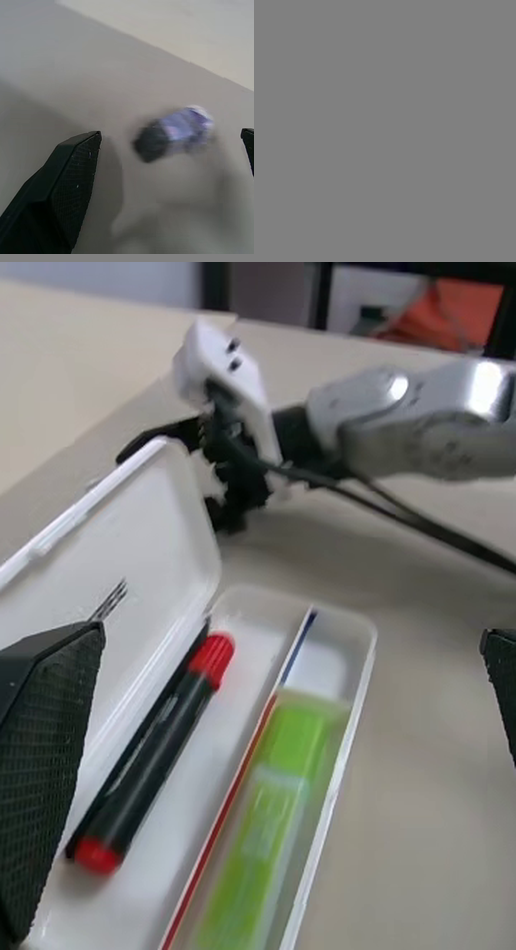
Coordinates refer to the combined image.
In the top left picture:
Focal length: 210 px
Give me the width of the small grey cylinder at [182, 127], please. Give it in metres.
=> 0.019 metres
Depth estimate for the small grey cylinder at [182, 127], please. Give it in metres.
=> 0.099 metres
